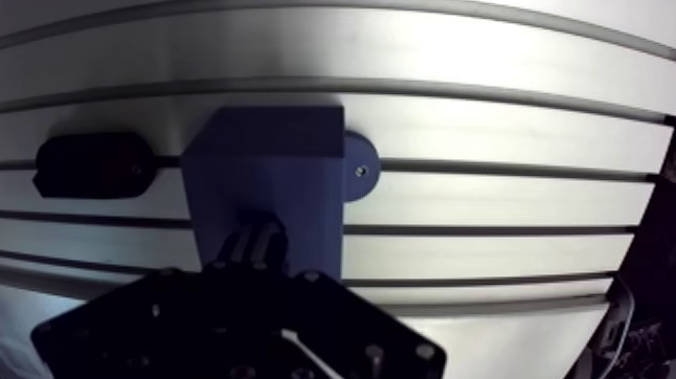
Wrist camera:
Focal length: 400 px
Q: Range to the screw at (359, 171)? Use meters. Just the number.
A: 0.244
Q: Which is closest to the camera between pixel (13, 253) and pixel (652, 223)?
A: pixel (13, 253)
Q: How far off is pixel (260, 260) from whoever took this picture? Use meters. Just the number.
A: 0.143
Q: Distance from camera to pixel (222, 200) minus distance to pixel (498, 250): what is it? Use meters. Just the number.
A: -0.102
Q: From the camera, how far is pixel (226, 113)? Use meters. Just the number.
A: 0.219
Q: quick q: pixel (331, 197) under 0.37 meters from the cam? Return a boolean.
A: true
